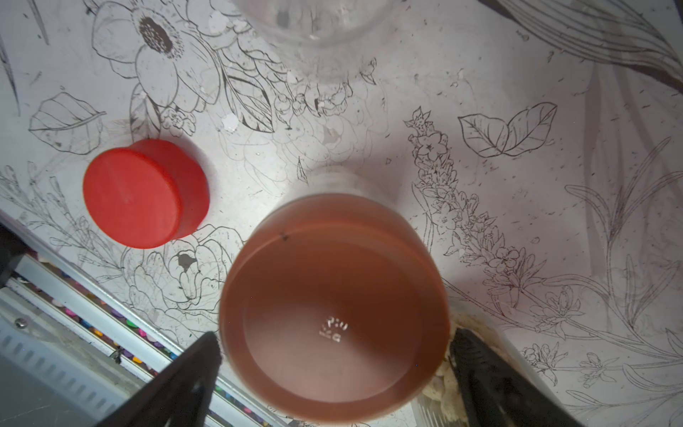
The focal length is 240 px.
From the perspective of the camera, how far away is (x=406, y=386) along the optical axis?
0.09 metres

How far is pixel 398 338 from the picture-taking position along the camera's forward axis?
8.4 cm

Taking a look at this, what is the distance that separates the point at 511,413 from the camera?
6.7 cm

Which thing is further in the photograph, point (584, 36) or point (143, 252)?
point (143, 252)

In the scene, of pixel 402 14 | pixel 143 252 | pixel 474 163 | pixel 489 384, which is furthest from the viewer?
pixel 143 252

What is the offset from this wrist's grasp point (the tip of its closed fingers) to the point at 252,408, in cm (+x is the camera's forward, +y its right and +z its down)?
(15.2, -8.7, 14.0)

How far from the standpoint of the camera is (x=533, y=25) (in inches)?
6.01

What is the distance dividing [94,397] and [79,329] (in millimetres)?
74

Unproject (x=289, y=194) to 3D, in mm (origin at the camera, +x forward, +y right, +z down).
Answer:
(185, -36, -11)

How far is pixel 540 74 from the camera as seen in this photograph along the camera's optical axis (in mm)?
160

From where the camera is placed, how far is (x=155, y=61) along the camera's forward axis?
6.39 inches

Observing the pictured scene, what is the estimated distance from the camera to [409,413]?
24.6cm

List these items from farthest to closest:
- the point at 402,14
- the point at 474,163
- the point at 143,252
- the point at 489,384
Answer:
the point at 143,252
the point at 474,163
the point at 402,14
the point at 489,384

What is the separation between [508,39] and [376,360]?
7.64 inches

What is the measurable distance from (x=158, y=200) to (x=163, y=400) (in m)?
0.13

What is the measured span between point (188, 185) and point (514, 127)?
23.3 centimetres

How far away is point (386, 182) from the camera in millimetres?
181

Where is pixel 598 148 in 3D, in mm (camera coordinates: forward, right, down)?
(172, 189, -40)

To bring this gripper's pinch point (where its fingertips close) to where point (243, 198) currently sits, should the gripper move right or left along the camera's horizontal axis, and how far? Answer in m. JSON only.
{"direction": "left", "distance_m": 0.073}

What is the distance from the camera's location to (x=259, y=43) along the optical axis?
0.16 meters

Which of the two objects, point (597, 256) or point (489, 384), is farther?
point (597, 256)

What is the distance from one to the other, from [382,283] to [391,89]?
5.24 inches

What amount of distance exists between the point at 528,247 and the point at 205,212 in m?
0.26

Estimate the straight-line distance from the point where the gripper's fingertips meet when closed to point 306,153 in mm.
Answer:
123

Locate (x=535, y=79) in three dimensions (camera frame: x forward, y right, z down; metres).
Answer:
(0.161, 0.135, -0.081)

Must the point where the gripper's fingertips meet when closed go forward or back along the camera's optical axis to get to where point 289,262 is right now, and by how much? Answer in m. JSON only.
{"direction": "back", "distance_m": 0.019}

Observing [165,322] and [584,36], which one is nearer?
[584,36]
